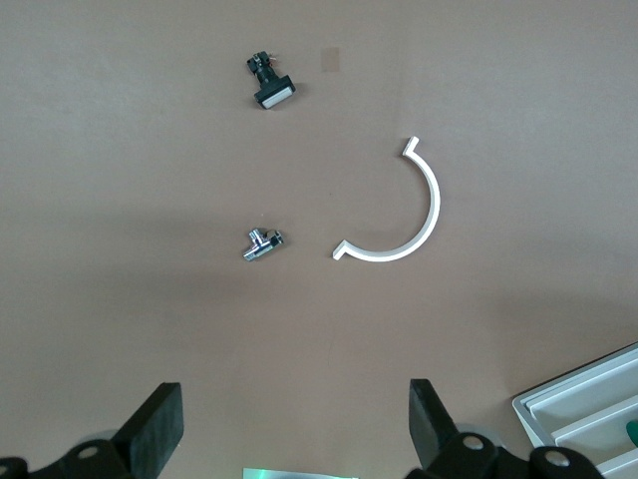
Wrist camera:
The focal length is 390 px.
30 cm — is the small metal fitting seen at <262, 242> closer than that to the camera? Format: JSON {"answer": false}
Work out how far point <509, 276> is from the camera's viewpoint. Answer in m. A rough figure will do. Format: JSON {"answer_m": 0.55}
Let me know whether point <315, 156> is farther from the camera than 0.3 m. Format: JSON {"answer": true}
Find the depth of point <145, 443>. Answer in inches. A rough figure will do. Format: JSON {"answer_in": 5}
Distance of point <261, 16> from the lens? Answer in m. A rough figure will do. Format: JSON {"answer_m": 0.49}
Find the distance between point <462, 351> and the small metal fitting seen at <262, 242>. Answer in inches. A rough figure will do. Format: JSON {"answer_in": 13}
